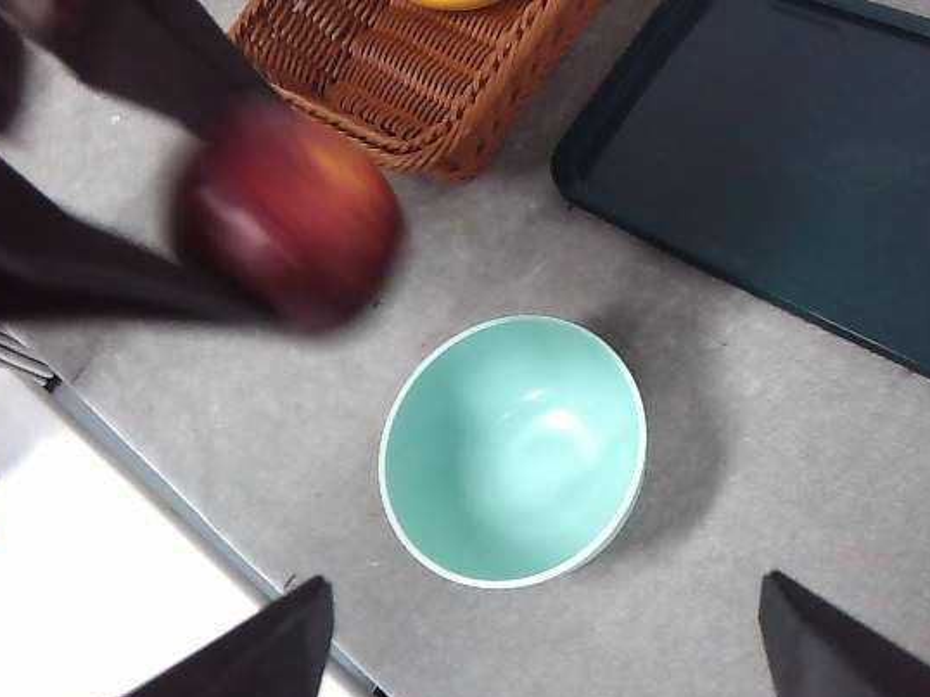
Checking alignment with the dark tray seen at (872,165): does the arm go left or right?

Relative to my fingers, the dark tray seen at (872,165) is on my right.

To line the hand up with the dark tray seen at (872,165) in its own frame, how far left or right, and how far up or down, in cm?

To center the dark tray seen at (872,165) on the tool axis, the gripper moves 15.4 centimeters right and 4.7 centimeters up.

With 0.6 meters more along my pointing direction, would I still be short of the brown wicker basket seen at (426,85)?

no

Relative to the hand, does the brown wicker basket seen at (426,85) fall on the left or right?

Relative to my fingers, the brown wicker basket seen at (426,85) is on my left.

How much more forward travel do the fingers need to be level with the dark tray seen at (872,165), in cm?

Along the gripper's pointing direction, the dark tray seen at (872,165) lies ahead of the fingertips by 28.5 centimeters.

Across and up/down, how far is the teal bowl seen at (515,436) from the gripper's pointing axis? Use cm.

The alignment correction needed for the teal bowl seen at (515,436) in the end effector's frame is 1.5 centimeters left and 7.6 centimeters down.

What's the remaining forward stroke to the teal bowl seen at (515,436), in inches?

In the pointing direction, the distance still to close between the jaws and the teal bowl seen at (515,436) is 9.7 inches.

